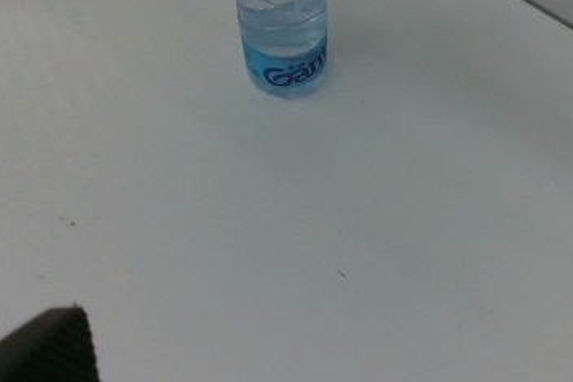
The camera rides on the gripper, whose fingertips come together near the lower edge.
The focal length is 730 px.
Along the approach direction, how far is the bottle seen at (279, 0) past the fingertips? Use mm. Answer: Depth-wise, along the approach, the bottle seen at (279, 0) lies in front of the fingers by 390mm.
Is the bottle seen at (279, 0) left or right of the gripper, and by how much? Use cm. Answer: Compared with the fingertips, the bottle seen at (279, 0) sits off to the side by 5.4cm left.
